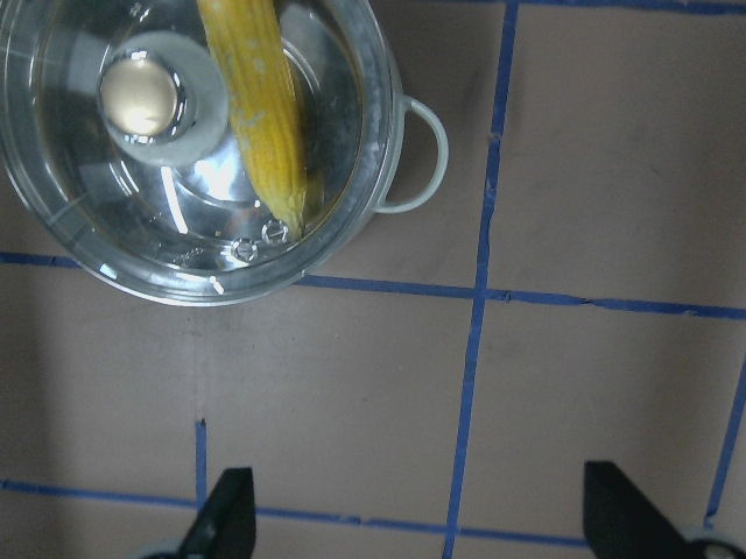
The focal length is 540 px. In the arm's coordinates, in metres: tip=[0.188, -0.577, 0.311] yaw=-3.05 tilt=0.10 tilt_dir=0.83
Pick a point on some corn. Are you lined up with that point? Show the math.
Corn: at (241, 28)
Going straight down, the gripper lands at: (415, 289)
Gap right in the image ≈ -0.105 m
Gap up in the image ≈ 0.186 m
Image right, in the arm's axes = (cos(yaw), sin(yaw)) = (cos(-3.05), sin(-3.05)) = (-0.996, -0.091)
Image up, in the arm's axes = (-sin(yaw), cos(yaw)) = (0.091, -0.996)
Move = gap right × image right + gap up × image up = -0.105 × (-0.996, -0.091) + 0.186 × (0.091, -0.996) = (0.122, -0.176) m
Target = tip + move = (0.188, -0.577) + (0.122, -0.176) = (0.310, -0.753) m
Distance to move = √(0.122² + (-0.176)²) = 0.214 m
Lined up (within 0.02 m)? 0.214 ≥ 0.02, so no
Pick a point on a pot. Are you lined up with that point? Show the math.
Pot: at (164, 218)
Going straight down, the gripper lands at: (415, 289)
Gap right in the image ≈ -0.180 m
Gap up in the image ≈ 0.069 m
Image right, in the arm's axes = (cos(yaw), sin(yaw)) = (cos(-3.05), sin(-3.05)) = (-0.996, -0.091)
Image up, in the arm's axes = (-sin(yaw), cos(yaw)) = (0.091, -0.996)
Move = gap right × image right + gap up × image up = -0.180 × (-0.996, -0.091) + 0.069 × (0.091, -0.996) = (0.186, -0.052) m
Target = tip + move = (0.188, -0.577) + (0.186, -0.052) = (0.374, -0.629) m
Distance to move = √(0.186² + (-0.052)²) = 0.193 m
Lined up (within 0.02 m)? 0.193 ≥ 0.02, so no
